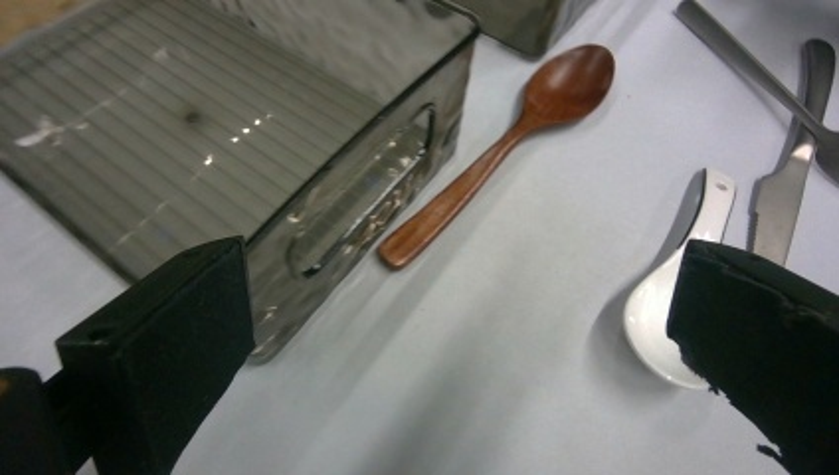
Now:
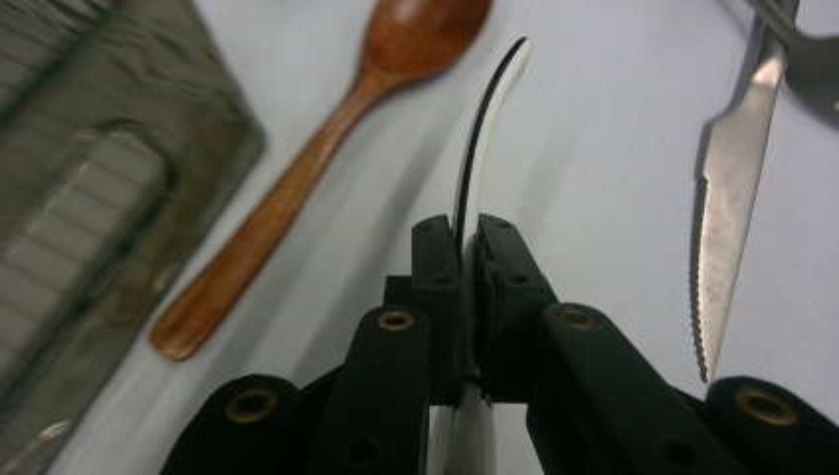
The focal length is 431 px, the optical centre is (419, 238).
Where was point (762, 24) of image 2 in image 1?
[798, 122]
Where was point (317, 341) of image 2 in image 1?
[484, 274]
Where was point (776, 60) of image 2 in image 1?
[809, 145]
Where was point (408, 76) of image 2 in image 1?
[552, 121]
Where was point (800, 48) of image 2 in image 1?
[826, 139]
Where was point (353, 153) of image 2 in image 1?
[510, 164]
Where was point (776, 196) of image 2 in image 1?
[810, 233]
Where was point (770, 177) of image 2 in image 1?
[806, 220]
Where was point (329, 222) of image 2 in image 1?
[493, 203]
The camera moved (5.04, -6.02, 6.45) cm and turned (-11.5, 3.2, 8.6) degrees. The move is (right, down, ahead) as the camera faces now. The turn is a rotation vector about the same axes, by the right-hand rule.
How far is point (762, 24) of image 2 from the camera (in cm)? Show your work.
In image 1: (798, 122)
Lens distortion: small
With the camera's turn undone = (798, 122) rotated by (11.5, -3.2, -8.6) degrees = (760, -27)
Disparity in y = -27 - 24 = -51 px
Pixels from centre = -27 - 238 = -265 px
Depth = (focal length * move down - pixels from centre * move ahead) / disparity = (431 * (-6.02) - (-265) * 6.45) / (-51) = (-2594.62 - (-1709.25)) / (-51) = -885.37 / (-51) = 17.4 cm
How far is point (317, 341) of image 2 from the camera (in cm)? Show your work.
In image 1: (484, 274)
Lens distortion: small
With the camera's turn undone = (484, 274) rotated by (11.5, -3.2, -8.6) degrees = (458, 179)
Disparity in y = 179 - 341 = -162 px
Pixels from centre = 179 - 238 = -59 px
Depth = (focal length * move down - pixels from centre * move ahead) / disparity = (431 * (-6.02) - (-59) * 6.45) / (-162) = (-2594.62 - (-380.55)) / (-162) = -2214.07 / (-162) = 13.7 cm
